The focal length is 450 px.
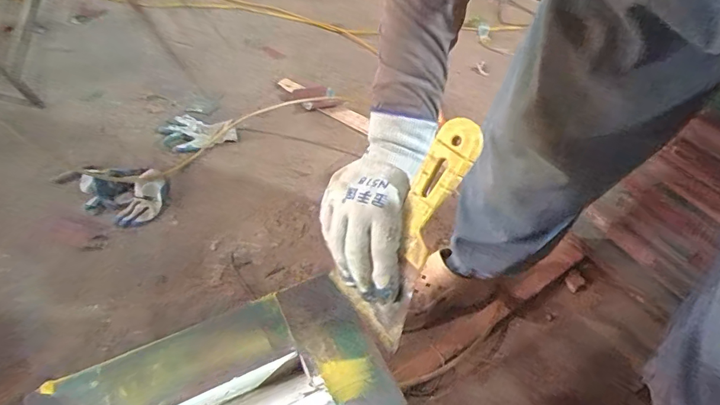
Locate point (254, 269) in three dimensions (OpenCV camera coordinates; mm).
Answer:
(-216, 137, 913)

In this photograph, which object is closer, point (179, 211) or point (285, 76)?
point (179, 211)

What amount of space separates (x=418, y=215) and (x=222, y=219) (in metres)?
0.73

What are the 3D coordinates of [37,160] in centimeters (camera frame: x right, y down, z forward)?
(-73.1, -9.6, 101.5)

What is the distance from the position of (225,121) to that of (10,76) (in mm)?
532

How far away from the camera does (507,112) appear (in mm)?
523

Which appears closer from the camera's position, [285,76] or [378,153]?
[378,153]

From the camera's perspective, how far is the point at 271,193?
3.480 feet

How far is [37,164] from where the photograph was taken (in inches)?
39.50

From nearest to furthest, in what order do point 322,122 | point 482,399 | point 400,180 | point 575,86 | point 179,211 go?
1. point 400,180
2. point 575,86
3. point 482,399
4. point 179,211
5. point 322,122

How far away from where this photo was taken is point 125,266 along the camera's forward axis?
901mm

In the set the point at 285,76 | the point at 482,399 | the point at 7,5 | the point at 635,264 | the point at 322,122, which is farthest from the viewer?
the point at 7,5

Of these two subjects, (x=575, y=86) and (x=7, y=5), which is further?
(x=7, y=5)

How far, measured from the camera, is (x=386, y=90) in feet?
1.30

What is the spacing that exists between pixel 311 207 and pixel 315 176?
12.1 centimetres

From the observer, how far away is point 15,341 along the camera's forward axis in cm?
79.2

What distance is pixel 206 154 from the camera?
3.630 ft

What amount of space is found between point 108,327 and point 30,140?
646 millimetres

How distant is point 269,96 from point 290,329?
0.99m

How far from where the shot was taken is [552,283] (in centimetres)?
88.2

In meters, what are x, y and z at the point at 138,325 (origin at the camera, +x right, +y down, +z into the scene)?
(-0.398, 0.220, 0.803)

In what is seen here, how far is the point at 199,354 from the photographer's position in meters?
0.38

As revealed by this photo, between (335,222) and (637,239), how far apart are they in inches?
26.01
